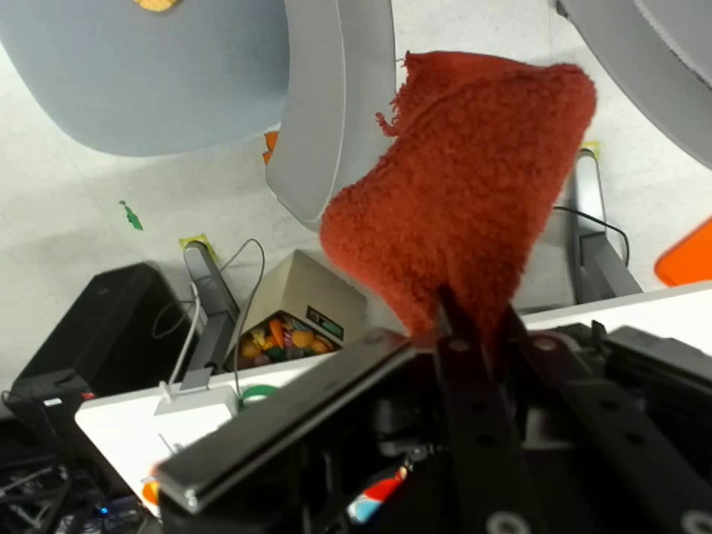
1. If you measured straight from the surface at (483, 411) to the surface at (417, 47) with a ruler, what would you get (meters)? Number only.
1.262
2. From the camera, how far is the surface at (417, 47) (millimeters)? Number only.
1237
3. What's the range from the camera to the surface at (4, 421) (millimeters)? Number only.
2014
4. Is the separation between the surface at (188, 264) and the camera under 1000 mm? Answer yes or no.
No.
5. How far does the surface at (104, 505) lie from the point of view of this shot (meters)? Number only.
1.465
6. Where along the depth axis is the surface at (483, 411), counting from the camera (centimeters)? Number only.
9.6
